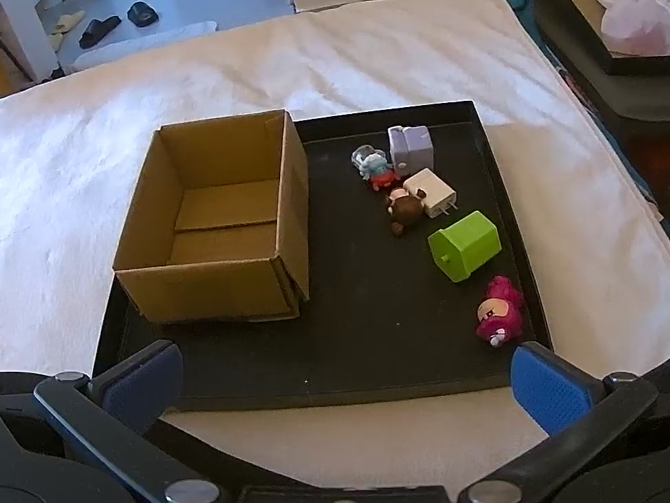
Would the horizontal pixel coordinate of the centre be smaller than that of the pink figurine?
yes
Which half of the frame is the better place to drop a tool that must not touch the pink figurine, left or right?
left
Would the cardboard box seen at (x=213, y=243) get closer to the centre if the camera's view shifted left?
yes
